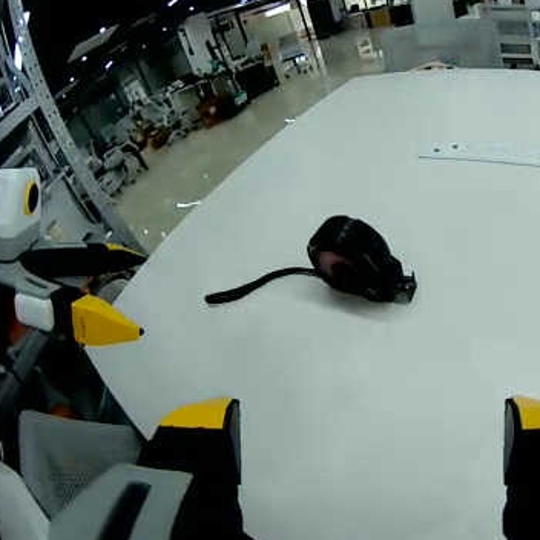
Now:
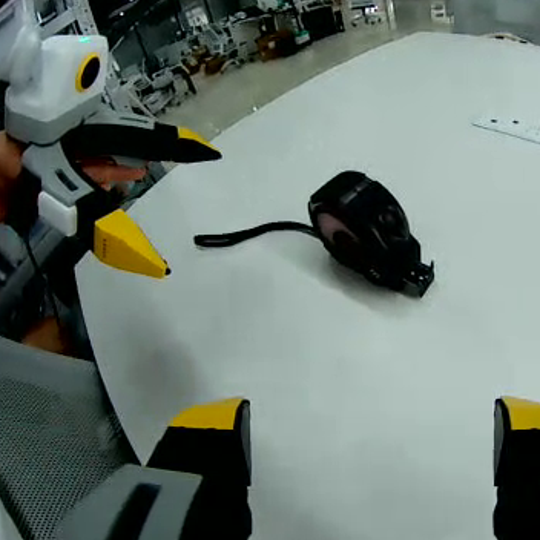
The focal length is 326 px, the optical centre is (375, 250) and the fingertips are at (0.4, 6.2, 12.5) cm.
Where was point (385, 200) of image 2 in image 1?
[369, 232]
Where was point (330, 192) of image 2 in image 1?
[324, 235]
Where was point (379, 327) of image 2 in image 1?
[383, 333]
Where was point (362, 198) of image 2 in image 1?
[351, 234]
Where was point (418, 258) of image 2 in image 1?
[401, 272]
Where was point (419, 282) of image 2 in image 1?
[406, 290]
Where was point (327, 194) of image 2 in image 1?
[322, 237]
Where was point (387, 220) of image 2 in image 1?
[374, 246]
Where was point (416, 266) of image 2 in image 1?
[401, 278]
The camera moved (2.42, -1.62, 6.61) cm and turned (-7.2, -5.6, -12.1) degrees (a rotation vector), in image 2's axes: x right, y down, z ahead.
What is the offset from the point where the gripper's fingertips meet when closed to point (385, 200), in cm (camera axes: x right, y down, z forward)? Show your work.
In image 1: (369, 232)
Lens distortion: small
Corrected for the turn = (369, 232) rotated by (7.2, 5.6, 12.1) degrees = (409, 193)
Shift in x = 409 - 385 = 24 px
Pixels from centre = 409 - 375 = 34 px
Depth = (focal length * move right - pixels from centre * move ahead) / shift = (326 * 2.42 - 34 * 6.61) / 24 = (788.92 - 224.74) / 24 = 564.18 / 24 = 23.5 cm
Right of the camera = (x - centre x) * depth / focal length = (385 - 375) * 23.5 / 326 = 0.7 cm
Down from the camera = (y - centre y) * depth / focal length = (200 - 250) * 23.5 / 326 = -3.6 cm
Offset = (right, down, depth) - fingertips = (0.7, -3.6, 23.5) - (0.4, 6.2, 12.5) = (0.3, -9.8, 11.0) cm
Between the fingers? no
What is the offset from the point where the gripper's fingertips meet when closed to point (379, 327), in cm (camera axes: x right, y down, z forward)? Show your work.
In image 1: (383, 333)
Lens distortion: small
Corrected for the turn = (383, 333) rotated by (7.2, 5.6, 12.1) degrees = (401, 294)
Shift in y = 294 - 327 = -33 px
Pixels from centre = 294 - 250 = 44 px
Depth = (focal length * move down - pixels from centre * move ahead) / shift = (326 * (-1.62) - 44 * 6.61) / (-33) = (-528.12 - 290.84) / (-33) = -818.96 / (-33) = 24.8 cm
Right of the camera = (x - centre x) * depth / focal length = (379 - 375) * 24.8 / 326 = 0.3 cm
Down from the camera = (y - centre y) * depth / focal length = (327 - 250) * 24.8 / 326 = 5.9 cm
Offset = (right, down, depth) - fingertips = (0.3, 5.9, 24.8) - (0.4, 6.2, 12.5) = (-0.1, -0.3, 12.3) cm
Between the fingers? no
